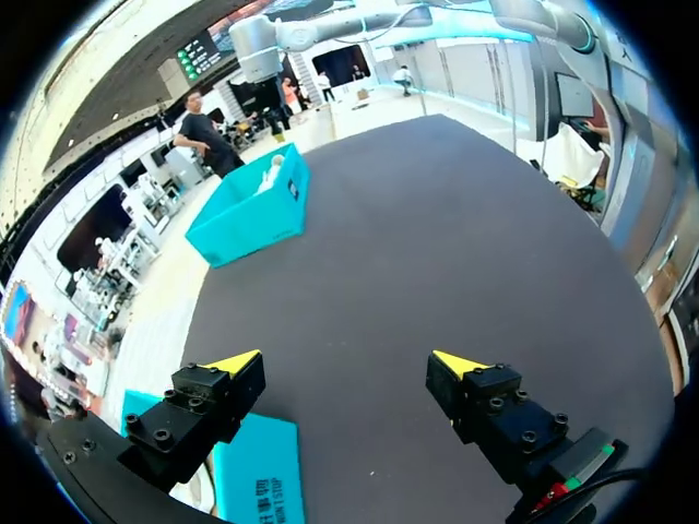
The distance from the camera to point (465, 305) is 29 centimeters.
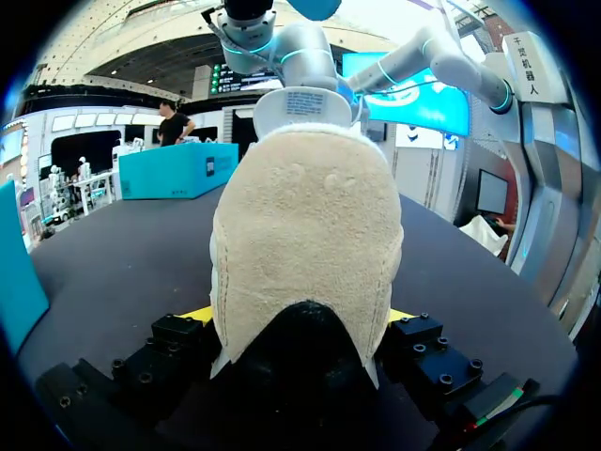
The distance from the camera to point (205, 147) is 46 centimeters.
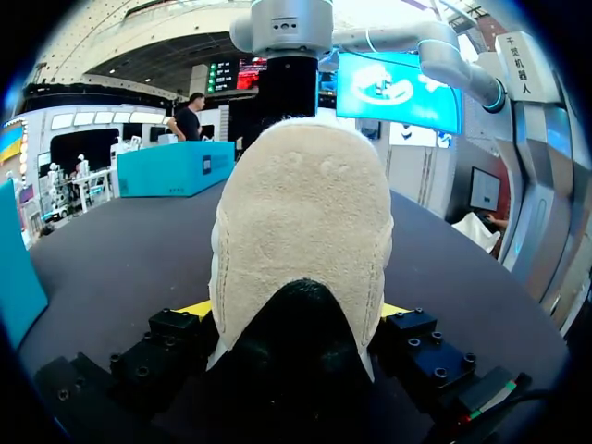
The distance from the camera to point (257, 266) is 7 centimeters.
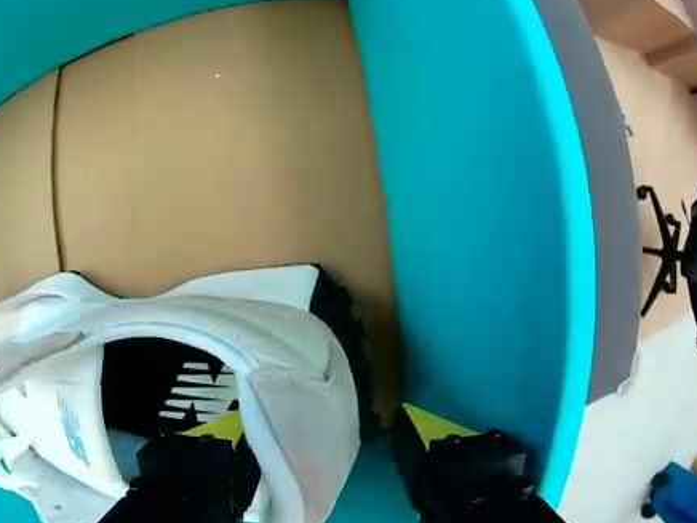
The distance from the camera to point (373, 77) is 16 centimeters.
